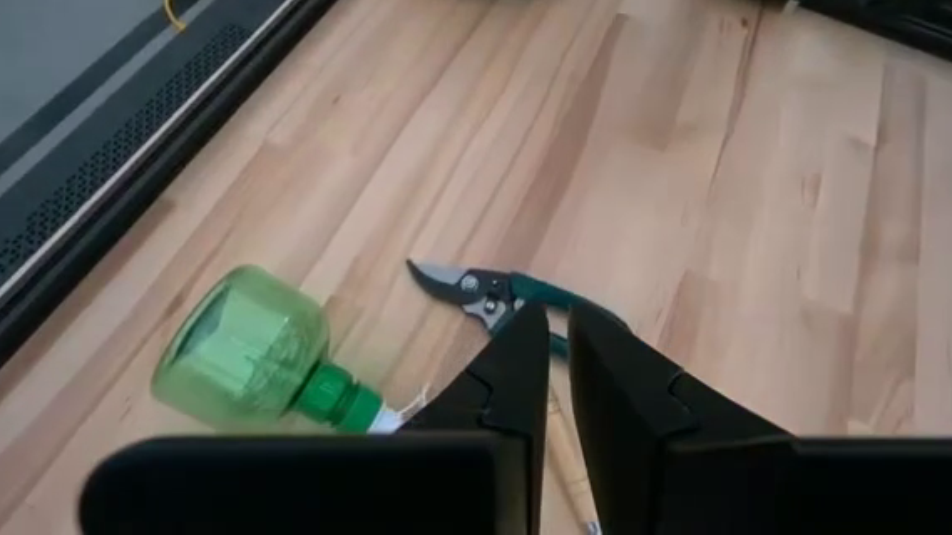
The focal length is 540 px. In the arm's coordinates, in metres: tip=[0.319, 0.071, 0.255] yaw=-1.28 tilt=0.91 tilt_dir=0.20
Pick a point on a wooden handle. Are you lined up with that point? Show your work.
Wooden handle: pixel (561, 443)
Where the gripper would land if lowered vertically: (482, 494)
Error right in the picture ≈ 0.051 m
Error up in the picture ≈ 0.031 m
Picture right, in the arm's axes = (cos(yaw), sin(yaw)) = (cos(-1.28), sin(-1.28)) = (0.287, -0.958)
Picture up, in the arm's axes = (-sin(yaw), cos(yaw)) = (0.958, 0.287)
Move = error right × picture right + error up × picture up = 0.051 × (0.287, -0.958) + 0.031 × (0.958, 0.287) = (0.044, -0.040) m
Target = tip + move = (0.319, 0.071) + (0.044, -0.040) = (0.363, 0.031) m
Distance to move = √(0.044² + (-0.040)²) = 0.059 m
Lined up (within 0.02 m)? 0.059 ≥ 0.02, so no
